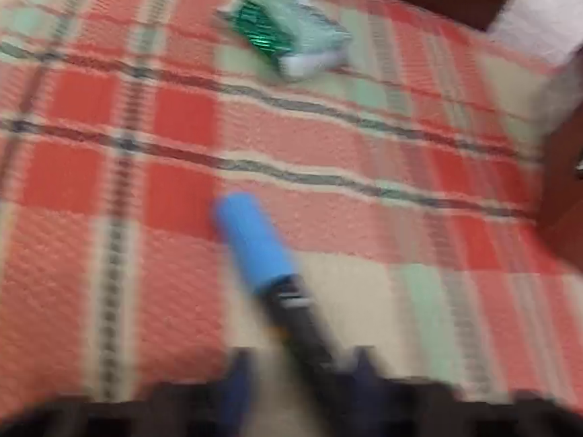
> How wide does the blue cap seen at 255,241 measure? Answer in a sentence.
I'd say 0.7 in.
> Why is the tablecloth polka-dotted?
The tablecloth isn't polka-dotted; it has a plaid pattern.
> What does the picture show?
A blurry view of a marker lying on a plaid cloth, with a shiny green and pale packet behind it.
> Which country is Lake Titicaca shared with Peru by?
Bolivia
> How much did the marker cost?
Can't tell from the photo.
